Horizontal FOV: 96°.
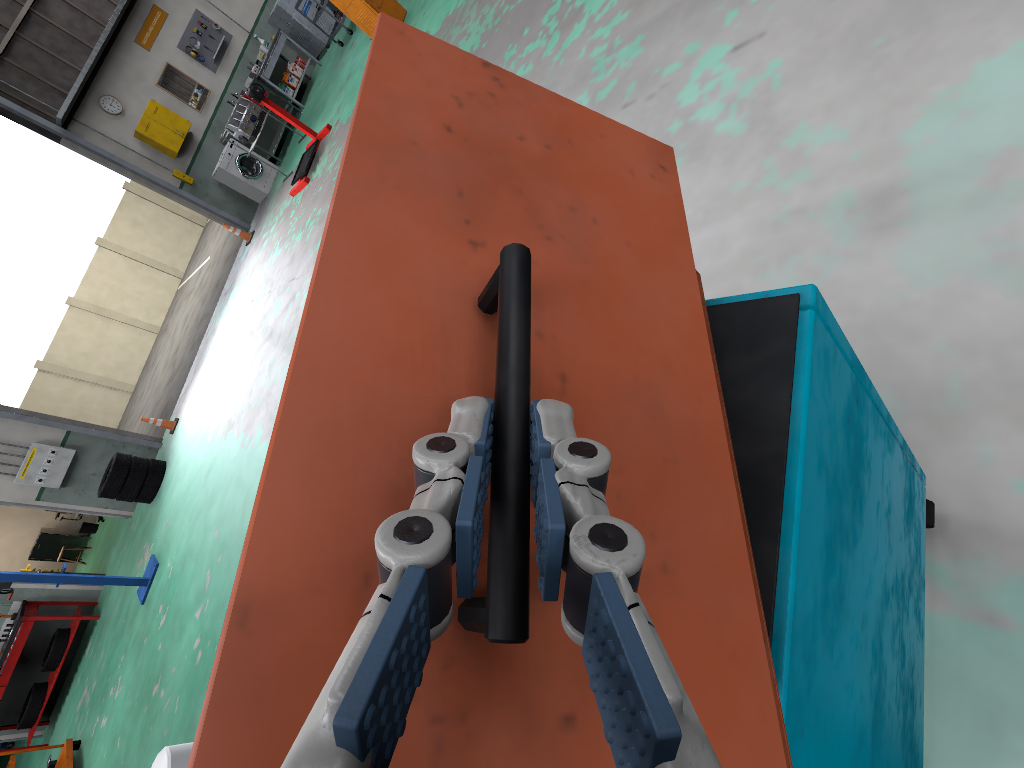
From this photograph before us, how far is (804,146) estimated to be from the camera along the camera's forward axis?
4.823 ft

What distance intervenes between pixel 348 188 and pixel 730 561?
0.229 meters

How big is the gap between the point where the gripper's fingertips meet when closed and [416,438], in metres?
0.044

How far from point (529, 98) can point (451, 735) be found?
1.001 feet

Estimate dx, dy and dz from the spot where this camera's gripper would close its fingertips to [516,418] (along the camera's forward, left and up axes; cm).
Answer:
(0.6, -0.2, 1.1)

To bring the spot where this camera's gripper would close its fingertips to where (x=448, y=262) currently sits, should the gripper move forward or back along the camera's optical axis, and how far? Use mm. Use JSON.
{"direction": "forward", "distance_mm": 64}

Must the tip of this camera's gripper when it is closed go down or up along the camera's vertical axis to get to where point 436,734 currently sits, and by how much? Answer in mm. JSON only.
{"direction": "down", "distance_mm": 79}

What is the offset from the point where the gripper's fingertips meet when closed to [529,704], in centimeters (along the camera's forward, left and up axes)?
(0.9, -0.6, -8.0)

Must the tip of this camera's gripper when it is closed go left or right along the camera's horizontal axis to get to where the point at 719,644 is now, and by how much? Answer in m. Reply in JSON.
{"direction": "right", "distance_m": 0.082}

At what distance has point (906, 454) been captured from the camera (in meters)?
0.711

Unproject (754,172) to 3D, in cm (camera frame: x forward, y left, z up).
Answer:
(156.6, -81.8, 71.3)

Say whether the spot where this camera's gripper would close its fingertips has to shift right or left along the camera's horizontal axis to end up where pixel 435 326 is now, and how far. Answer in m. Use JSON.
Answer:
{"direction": "left", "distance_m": 0.031}

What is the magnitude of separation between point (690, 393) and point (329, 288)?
0.173 metres

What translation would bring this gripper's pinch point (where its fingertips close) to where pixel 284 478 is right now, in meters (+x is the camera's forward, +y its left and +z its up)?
(0.006, 0.070, -0.007)

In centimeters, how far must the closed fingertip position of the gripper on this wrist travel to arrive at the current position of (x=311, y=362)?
7.9

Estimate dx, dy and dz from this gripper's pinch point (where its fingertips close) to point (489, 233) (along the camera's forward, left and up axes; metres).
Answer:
(0.080, 0.010, 0.093)

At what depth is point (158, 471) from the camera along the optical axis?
6.790 meters

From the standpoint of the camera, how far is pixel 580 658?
15.9 centimetres

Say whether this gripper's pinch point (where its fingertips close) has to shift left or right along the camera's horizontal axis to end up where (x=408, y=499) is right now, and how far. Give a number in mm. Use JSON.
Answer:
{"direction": "left", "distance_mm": 35}

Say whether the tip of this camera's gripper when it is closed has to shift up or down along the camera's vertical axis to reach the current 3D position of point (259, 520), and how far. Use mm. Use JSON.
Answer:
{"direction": "down", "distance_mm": 18}
